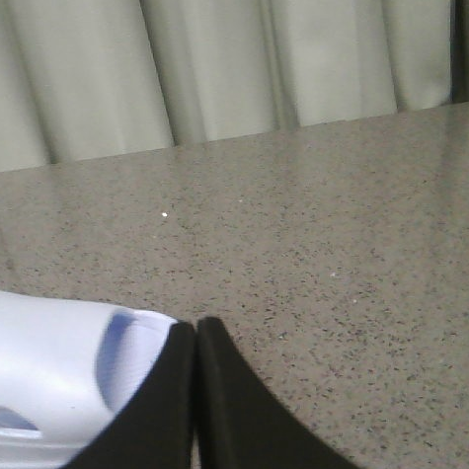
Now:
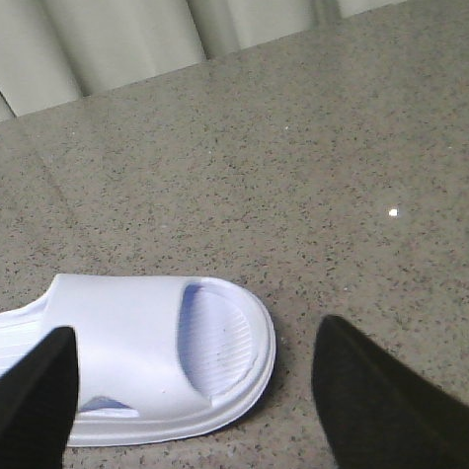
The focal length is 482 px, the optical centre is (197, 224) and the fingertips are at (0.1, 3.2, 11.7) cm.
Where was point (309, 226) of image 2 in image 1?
[252, 281]
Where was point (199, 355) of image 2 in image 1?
[121, 386]
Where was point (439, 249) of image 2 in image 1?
[375, 307]
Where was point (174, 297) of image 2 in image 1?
[101, 320]
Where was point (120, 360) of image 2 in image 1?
[31, 370]
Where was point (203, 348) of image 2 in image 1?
[127, 379]
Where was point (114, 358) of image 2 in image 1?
[24, 368]
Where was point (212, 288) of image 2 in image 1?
[145, 321]
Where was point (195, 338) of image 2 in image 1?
[120, 370]
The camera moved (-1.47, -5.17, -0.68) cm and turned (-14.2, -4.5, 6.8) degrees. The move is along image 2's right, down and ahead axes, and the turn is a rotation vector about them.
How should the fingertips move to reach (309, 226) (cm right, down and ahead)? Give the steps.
Same point in image 1: (252, 281)
Lens distortion: small
With the camera's turn undone = (252, 281) rotated by (14.2, 4.5, -6.8) degrees = (290, 152)
Disparity in y = 152 - 226 = -74 px
Pixels from centre = 152 - 224 = -72 px
Depth = (focal length · move down - pixels from centre · move ahead) / disparity = (482 · (-5.17) - (-72) · (-0.68)) / (-74) = (-2491.94 - 48.96) / (-74) = -2540.9 / (-74) = 34.3 cm
Right of the camera = (x - centre x) · depth / focal length = (309 - 197) · 34.3 / 482 = 8.0 cm
Down from the camera = (y - centre y) · depth / focal length = (226 - 224) · 34.3 / 482 = 0.1 cm
From the fingertips = (right, down, depth) - fingertips = (8.0, 0.1, 34.3) - (0.1, 3.2, 11.7) = (7.9, -3.1, 22.6) cm
Between the fingers? no
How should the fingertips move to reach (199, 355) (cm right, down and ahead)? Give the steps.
Same point in image 1: (121, 386)
Lens distortion: small
With the camera's turn undone = (121, 386) rotated by (14.2, 4.5, -6.8) degrees = (174, 265)
Disparity in y = 265 - 355 = -90 px
Pixels from centre = 265 - 224 = 41 px
Depth = (focal length · move down - pixels from centre · move ahead) / disparity = (482 · (-5.17) - 41 · (-0.68)) / (-90) = (-2491.94 - (-27.88)) / (-90) = -2464.06 / (-90) = 27.4 cm
Right of the camera = (x - centre x) · depth / focal length = (199 - 197) · 27.4 / 482 = 0.1 cm
Down from the camera = (y - centre y) · depth / focal length = (355 - 224) · 27.4 / 482 = 7.4 cm
From the fingertips = (right, down, depth) - fingertips = (0.1, 7.4, 27.4) - (0.1, 3.2, 11.7) = (0.0, 4.2, 15.7) cm
Between the fingers? no
